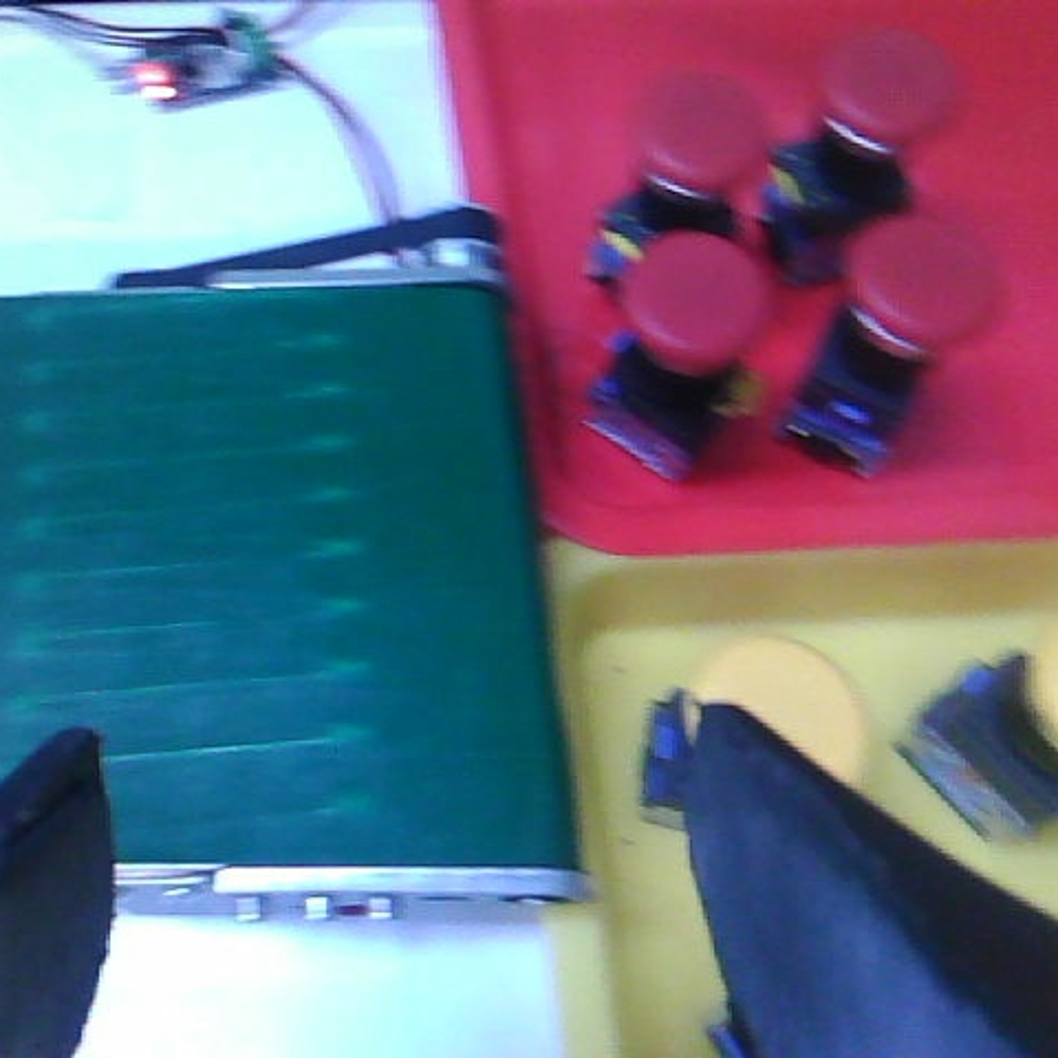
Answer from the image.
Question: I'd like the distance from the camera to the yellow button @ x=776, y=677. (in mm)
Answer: 239 mm

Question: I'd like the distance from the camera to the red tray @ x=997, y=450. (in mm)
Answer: 342 mm

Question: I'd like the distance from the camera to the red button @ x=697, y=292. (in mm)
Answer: 276 mm

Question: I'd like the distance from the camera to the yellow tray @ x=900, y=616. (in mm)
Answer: 323 mm

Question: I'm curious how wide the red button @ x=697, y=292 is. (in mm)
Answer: 35 mm

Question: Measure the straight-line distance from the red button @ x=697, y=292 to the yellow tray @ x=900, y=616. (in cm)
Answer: 12.3 cm

